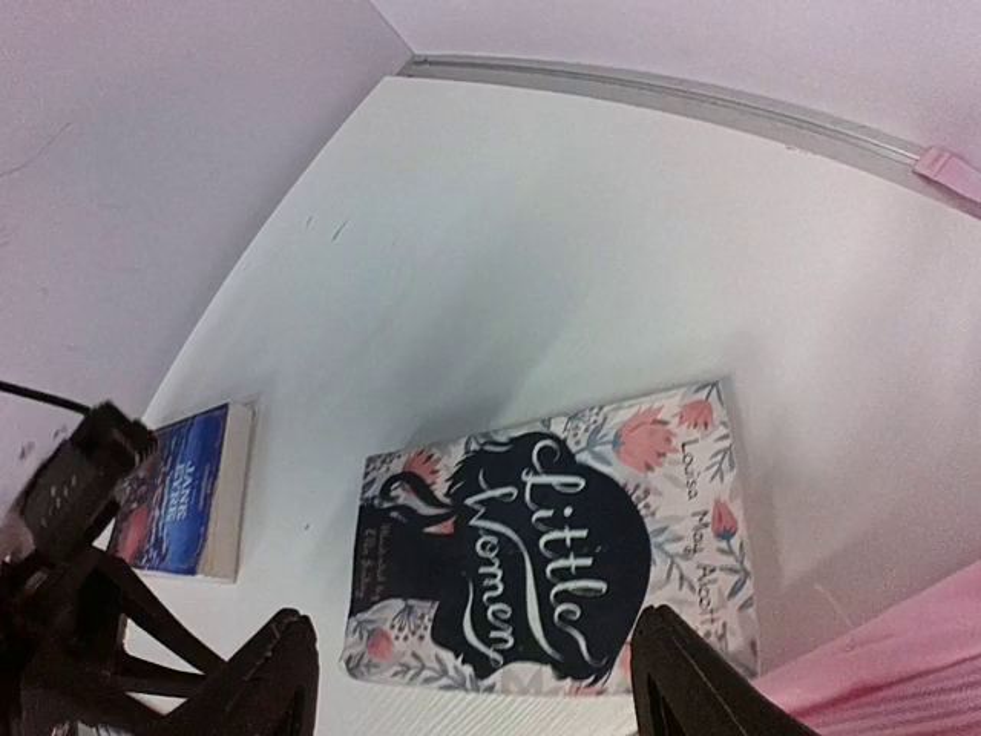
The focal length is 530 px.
- For the quickest grab of the cover located at (161, 522), should the gripper parked at the left or right edge of the picture be used?
= left
- If you covered the left half of this photo with your hand, would most of the cover located at (161, 522) still be visible?
= no
